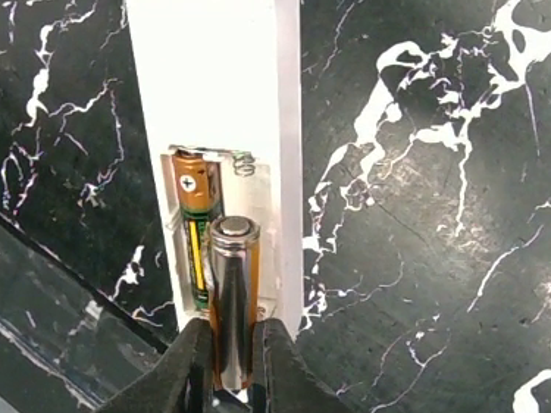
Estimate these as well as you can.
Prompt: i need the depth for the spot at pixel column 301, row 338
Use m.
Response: 0.343

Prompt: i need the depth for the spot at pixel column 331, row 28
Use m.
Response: 0.295

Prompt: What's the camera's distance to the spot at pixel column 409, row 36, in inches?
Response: 11.2

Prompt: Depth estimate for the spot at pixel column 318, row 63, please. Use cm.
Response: 30.1

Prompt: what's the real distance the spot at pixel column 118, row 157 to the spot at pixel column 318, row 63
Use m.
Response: 0.123

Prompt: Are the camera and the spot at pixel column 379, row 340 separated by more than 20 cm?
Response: yep

